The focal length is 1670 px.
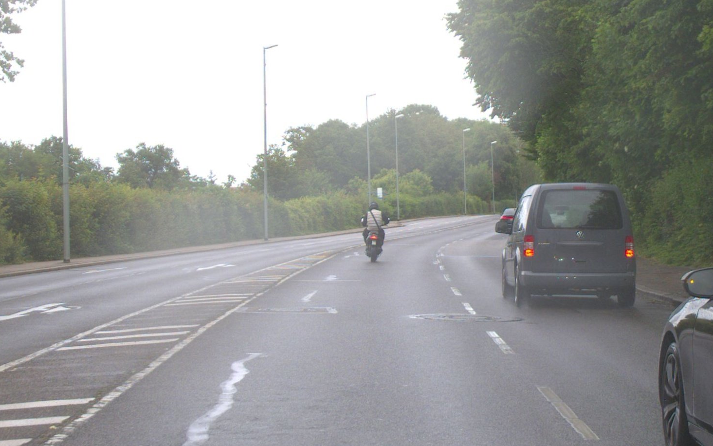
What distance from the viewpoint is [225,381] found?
43.4ft

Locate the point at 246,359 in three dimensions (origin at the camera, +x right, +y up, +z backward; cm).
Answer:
(-97, -120, -1472)

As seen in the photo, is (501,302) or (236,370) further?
(501,302)

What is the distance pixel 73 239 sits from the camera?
2124 inches

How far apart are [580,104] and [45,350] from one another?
1557 inches

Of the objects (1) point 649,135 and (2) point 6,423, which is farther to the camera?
(1) point 649,135

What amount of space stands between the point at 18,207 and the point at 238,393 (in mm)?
40259

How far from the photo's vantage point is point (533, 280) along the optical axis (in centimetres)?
2408

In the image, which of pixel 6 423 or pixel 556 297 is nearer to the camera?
pixel 6 423

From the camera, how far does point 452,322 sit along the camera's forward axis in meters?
19.2

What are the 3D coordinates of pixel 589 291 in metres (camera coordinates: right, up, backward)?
(3.30, -0.97, -23.71)

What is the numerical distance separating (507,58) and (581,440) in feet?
143

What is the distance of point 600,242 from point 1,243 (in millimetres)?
26639

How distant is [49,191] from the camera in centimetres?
5218

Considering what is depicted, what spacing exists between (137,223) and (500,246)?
39.2m

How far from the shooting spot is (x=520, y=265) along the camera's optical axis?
26790 millimetres

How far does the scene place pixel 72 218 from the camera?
53728mm

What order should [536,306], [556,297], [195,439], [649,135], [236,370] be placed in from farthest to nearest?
[649,135]
[556,297]
[536,306]
[236,370]
[195,439]

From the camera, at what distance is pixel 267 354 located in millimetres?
15230

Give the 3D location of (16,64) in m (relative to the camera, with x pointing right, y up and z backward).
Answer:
(-7.80, 3.62, -38.20)

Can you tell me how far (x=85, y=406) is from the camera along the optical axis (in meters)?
11.4

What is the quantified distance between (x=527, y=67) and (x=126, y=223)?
1672 centimetres

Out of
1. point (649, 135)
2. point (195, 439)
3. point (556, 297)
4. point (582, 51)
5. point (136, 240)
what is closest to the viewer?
point (195, 439)
